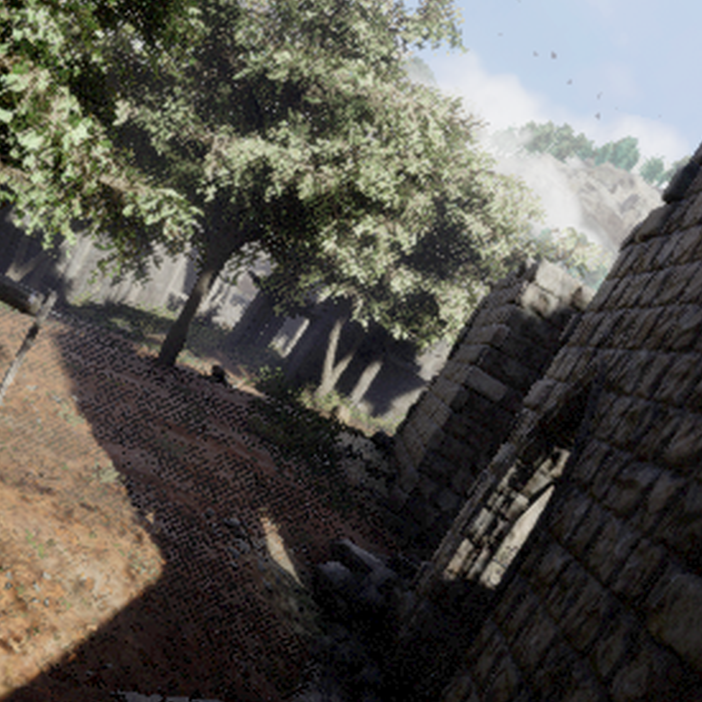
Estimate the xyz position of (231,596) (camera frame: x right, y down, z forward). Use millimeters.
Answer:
(-1275, 2568, 8241)

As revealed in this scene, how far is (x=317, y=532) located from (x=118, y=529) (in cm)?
461

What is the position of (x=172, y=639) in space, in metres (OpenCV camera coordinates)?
(-1.60, 2.57, 6.94)

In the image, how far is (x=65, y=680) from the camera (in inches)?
224

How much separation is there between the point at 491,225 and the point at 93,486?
53.6ft

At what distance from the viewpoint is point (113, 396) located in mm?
12541

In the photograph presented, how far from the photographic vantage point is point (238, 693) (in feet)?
23.0

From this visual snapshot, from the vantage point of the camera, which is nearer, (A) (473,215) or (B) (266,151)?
(B) (266,151)

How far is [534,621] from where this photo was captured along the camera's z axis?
5.86 m

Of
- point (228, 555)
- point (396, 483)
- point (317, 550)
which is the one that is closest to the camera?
point (228, 555)

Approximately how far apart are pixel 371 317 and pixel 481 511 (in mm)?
16911

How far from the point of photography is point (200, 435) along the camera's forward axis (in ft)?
41.9

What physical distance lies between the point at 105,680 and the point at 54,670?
0.46 metres

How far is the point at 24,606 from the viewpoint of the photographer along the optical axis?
607cm

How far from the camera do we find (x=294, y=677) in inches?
319

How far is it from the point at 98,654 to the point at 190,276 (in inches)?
1620

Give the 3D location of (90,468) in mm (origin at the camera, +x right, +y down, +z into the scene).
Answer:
(-3083, 1394, 9232)

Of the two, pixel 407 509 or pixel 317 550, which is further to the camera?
pixel 407 509

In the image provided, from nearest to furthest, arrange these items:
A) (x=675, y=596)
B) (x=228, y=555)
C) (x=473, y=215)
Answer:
(x=675, y=596)
(x=228, y=555)
(x=473, y=215)

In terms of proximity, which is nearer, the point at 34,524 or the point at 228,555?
the point at 34,524

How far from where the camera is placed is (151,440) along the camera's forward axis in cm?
1156

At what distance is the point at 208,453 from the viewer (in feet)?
40.0

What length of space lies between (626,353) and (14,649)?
5609mm
